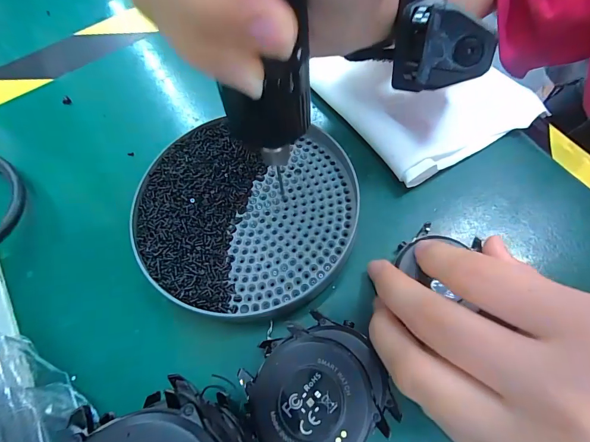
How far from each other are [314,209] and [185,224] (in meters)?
0.066

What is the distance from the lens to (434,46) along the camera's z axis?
5.32 inches

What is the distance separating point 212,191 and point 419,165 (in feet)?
0.362

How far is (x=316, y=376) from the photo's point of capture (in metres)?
0.124

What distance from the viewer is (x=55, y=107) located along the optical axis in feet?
0.795

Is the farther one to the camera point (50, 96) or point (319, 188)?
point (50, 96)

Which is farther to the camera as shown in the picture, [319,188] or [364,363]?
[319,188]

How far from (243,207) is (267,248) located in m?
0.027

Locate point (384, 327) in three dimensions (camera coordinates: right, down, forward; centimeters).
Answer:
(3.6, 4.2, 13.1)

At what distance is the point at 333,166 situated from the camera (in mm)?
188

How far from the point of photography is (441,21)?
0.429ft

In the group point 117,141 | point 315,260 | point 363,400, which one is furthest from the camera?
point 117,141

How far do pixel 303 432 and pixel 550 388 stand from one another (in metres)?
0.079

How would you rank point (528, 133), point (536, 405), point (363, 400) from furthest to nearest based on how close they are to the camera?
point (528, 133), point (363, 400), point (536, 405)

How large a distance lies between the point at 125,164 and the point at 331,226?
0.453 feet

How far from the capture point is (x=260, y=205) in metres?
0.183

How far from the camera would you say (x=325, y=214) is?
177 millimetres

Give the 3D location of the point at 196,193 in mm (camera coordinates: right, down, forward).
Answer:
(-51, -14, 181)

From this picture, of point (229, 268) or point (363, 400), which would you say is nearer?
point (363, 400)

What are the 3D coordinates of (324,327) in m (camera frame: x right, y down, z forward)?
(0.013, 0.045, 0.142)

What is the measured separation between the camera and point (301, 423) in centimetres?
11.9

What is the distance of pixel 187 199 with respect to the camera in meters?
0.179

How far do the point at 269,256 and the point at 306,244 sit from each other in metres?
0.020
